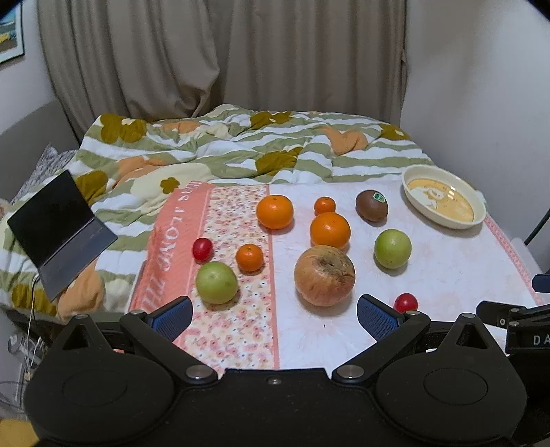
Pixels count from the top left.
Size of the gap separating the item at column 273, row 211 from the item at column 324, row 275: 9.1 centimetres
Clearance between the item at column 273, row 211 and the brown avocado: 11.4 centimetres
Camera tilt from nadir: 47 deg
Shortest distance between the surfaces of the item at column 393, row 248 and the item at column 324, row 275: 6.1 centimetres
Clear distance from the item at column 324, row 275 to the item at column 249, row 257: 5.5 centimetres
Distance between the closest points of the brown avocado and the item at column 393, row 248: 6.2 centimetres
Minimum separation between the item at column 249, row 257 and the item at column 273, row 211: 5.3 centimetres
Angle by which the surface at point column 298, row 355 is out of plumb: 90 deg
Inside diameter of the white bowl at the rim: 19.0 centimetres
